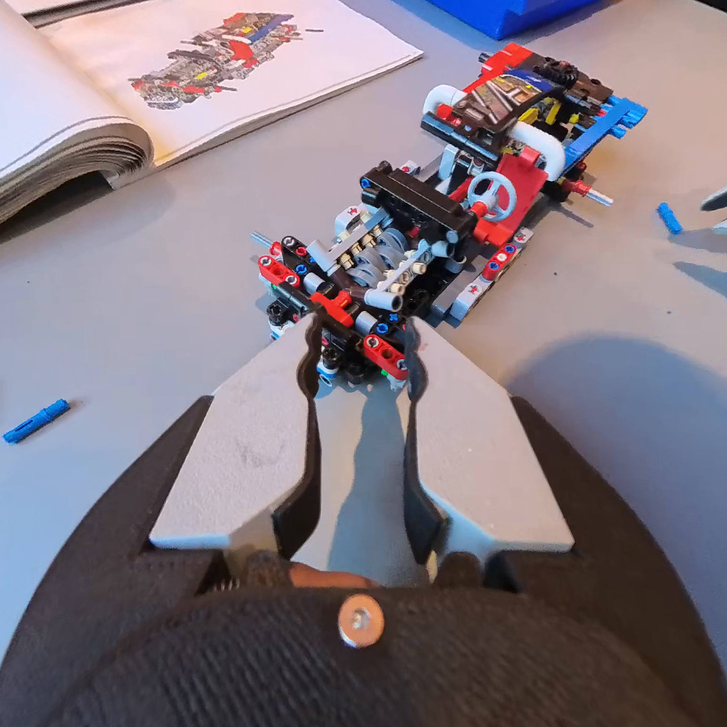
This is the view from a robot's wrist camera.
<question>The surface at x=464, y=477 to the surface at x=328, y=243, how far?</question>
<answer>about 176 mm</answer>
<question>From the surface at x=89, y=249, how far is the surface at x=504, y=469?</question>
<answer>about 234 mm</answer>
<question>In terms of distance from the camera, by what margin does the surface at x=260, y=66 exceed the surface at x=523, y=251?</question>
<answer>about 62 mm</answer>
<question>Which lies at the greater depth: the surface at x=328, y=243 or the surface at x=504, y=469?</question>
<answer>the surface at x=328, y=243</answer>
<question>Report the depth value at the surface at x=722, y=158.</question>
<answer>about 282 mm</answer>
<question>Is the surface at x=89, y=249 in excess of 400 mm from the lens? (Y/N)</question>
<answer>N</answer>
